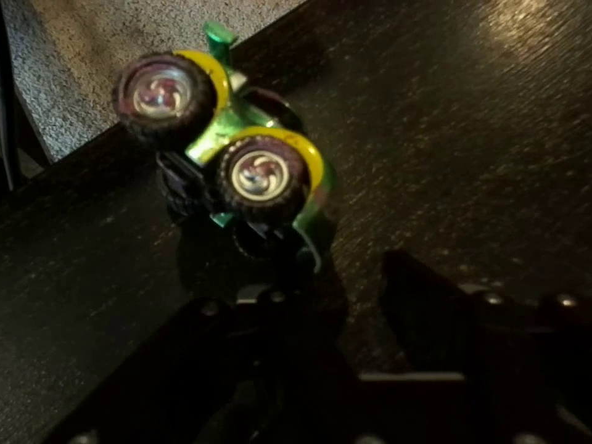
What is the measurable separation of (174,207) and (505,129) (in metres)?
0.142

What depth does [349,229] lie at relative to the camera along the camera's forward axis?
182 millimetres

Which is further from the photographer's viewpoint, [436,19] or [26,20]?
[26,20]

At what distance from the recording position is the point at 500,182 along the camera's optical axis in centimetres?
18.9

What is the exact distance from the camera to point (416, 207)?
185mm

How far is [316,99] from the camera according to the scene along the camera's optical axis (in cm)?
20.4

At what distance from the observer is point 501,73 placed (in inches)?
8.13

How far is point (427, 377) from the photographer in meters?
0.100

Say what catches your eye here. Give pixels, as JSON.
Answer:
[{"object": "toy car", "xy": [259, 132]}]

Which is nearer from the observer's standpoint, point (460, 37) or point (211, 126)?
point (211, 126)

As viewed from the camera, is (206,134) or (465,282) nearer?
(206,134)

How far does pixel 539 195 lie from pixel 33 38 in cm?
81.9

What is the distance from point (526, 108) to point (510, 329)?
12.6cm

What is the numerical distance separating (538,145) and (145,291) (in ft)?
0.558

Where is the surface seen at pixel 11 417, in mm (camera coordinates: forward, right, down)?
(158, -104, 72)

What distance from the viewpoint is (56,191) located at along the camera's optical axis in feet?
0.620

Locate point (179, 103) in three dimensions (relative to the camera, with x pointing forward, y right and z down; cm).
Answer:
(11.3, -3.0, -3.0)

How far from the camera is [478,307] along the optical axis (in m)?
0.123
